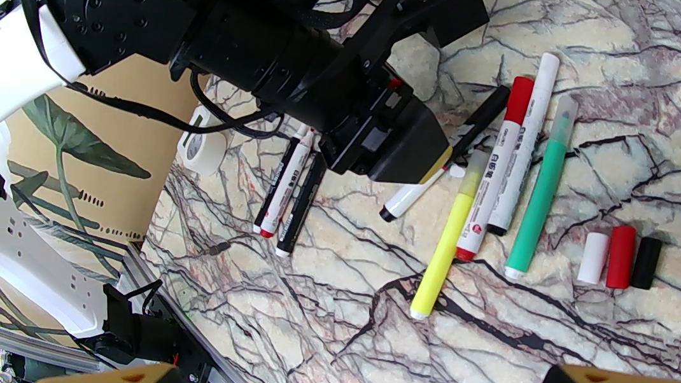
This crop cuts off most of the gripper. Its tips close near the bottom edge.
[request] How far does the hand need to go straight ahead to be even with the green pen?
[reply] Around 178 millimeters.
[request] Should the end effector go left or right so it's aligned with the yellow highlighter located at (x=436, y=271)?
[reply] Right.
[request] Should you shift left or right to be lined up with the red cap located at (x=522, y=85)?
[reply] Right.
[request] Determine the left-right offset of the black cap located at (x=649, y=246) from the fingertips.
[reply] 167 millimeters right.
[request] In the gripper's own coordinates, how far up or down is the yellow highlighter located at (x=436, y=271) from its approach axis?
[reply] 127 millimeters down.
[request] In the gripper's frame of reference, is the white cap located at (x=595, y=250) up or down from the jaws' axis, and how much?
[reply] 74 millimeters down.
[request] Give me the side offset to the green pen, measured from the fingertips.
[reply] 122 millimeters right.
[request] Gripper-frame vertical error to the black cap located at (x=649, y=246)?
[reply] 60 millimeters down.
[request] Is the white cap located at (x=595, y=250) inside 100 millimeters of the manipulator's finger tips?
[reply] No.
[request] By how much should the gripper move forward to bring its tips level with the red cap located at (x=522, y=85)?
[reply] Around 240 millimeters.
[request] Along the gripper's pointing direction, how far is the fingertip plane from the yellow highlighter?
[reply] Around 170 millimeters.
